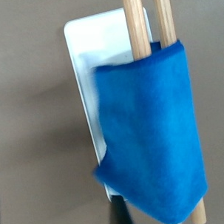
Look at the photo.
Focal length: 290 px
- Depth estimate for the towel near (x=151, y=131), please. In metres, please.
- about 0.251 metres
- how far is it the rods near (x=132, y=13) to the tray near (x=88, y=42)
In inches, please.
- about 5.0 inches
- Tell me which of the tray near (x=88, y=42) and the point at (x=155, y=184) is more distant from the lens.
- the tray near (x=88, y=42)
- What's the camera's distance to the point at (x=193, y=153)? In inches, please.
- about 10.7 inches
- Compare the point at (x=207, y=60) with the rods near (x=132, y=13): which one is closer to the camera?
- the rods near (x=132, y=13)
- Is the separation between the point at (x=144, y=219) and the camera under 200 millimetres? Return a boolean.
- false
